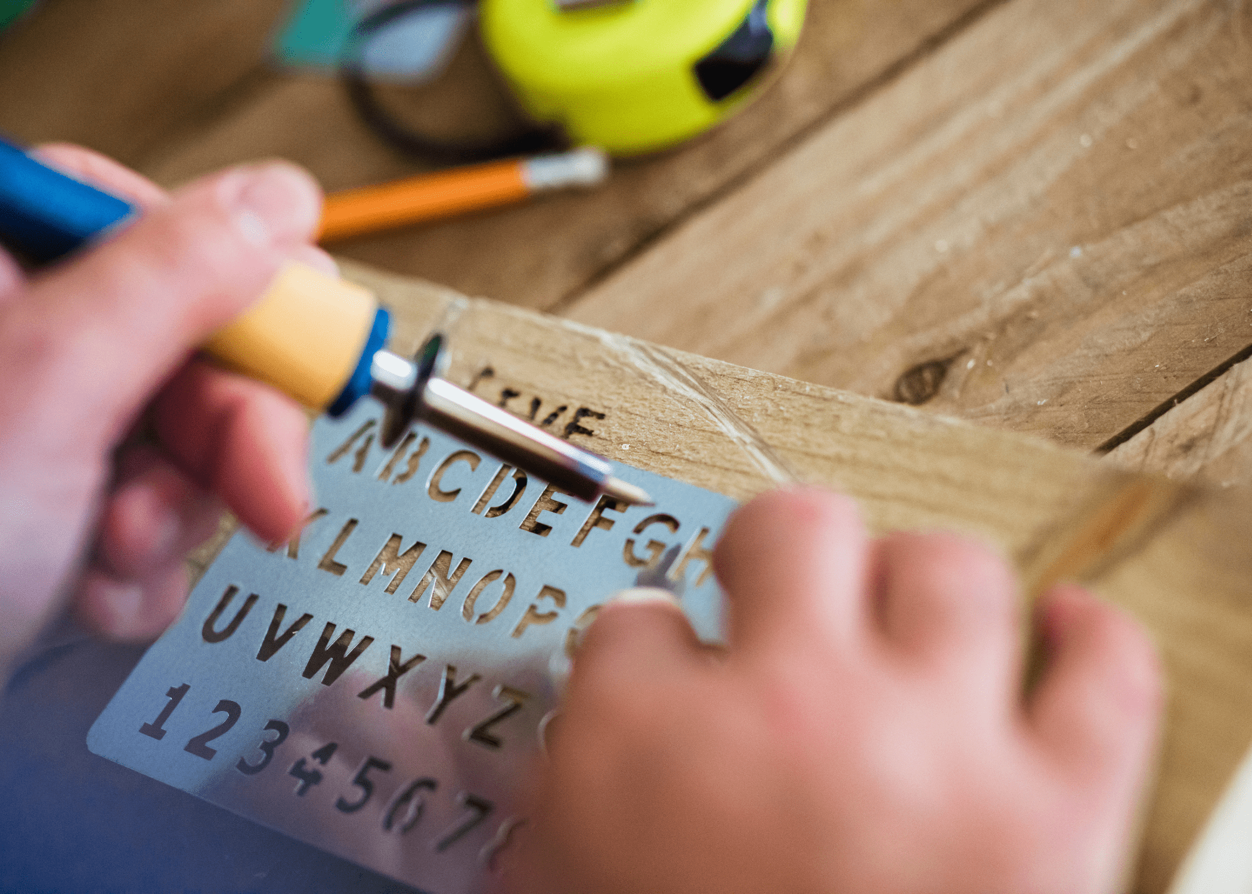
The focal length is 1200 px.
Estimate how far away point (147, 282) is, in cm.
17.5
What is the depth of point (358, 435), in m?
0.248
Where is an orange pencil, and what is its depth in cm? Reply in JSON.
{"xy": [456, 193], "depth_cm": 32.6}
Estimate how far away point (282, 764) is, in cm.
21.4
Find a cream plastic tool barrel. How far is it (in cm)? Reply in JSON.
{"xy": [301, 336], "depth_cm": 18.8}
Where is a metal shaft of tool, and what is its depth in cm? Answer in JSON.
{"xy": [501, 433], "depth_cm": 20.8}
